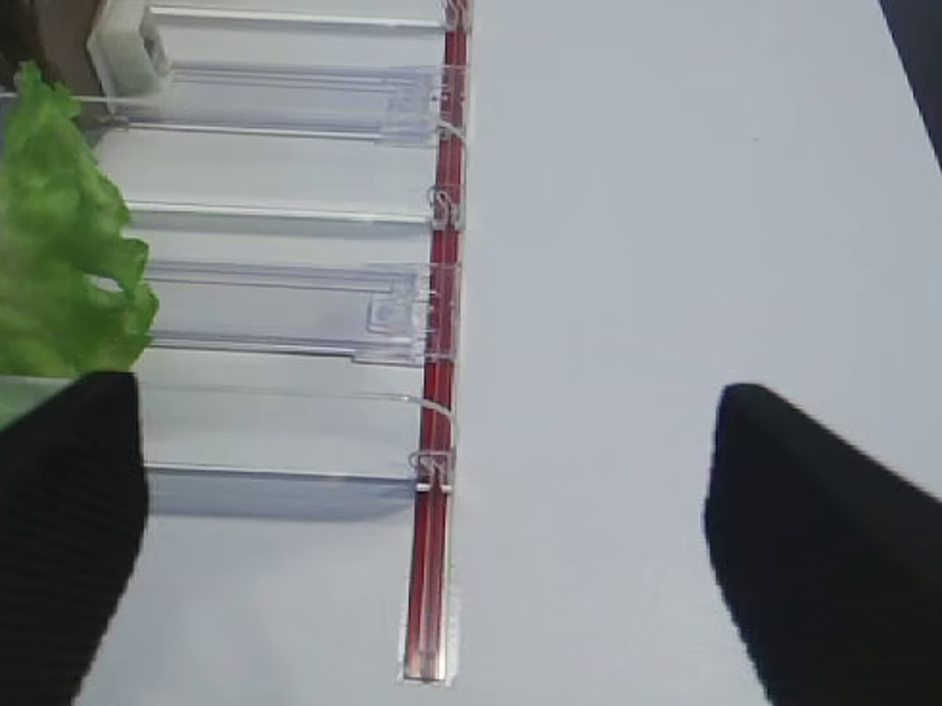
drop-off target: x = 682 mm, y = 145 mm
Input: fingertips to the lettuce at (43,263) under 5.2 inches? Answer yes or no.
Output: No.
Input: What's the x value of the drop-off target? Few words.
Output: 682 mm
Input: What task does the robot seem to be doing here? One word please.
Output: Sorting
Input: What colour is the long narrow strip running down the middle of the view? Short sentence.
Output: The strip is red.
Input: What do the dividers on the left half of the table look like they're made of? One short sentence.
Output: They look like clear plastic.
